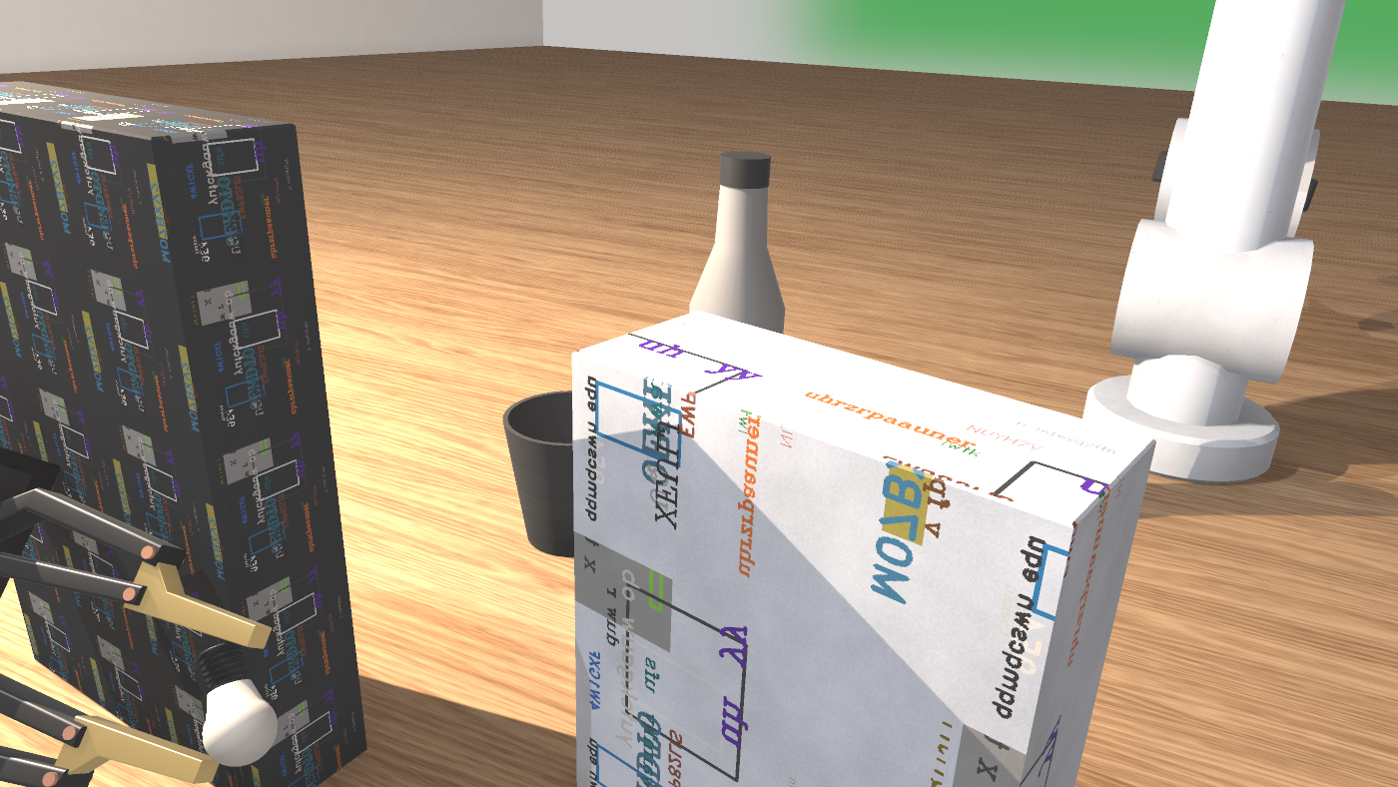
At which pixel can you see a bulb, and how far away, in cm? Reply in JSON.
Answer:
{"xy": [234, 709], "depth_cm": 32.1}

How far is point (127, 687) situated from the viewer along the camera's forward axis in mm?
435

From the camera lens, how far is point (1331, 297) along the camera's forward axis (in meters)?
1.21

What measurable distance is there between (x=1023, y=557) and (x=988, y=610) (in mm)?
20

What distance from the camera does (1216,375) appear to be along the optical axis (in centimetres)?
71.4

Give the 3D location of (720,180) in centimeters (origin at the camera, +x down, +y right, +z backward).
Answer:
(-12.6, 1.3, -58.2)

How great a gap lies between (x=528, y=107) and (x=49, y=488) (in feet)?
8.21

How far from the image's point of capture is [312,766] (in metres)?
0.41

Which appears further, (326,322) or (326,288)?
(326,288)

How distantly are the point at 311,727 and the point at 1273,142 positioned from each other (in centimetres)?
69.3

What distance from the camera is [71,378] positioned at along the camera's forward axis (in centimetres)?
37.2

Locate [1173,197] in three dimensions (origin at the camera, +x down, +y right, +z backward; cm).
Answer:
(-14.5, 35.1, -72.6)

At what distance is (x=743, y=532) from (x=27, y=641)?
41.4 centimetres

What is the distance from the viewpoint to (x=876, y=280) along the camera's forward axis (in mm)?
1204

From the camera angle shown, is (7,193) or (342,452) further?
(342,452)

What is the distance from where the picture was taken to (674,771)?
1.194 feet

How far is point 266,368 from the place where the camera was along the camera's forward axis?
1.144 feet

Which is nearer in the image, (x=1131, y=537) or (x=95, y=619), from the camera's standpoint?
(x=1131, y=537)
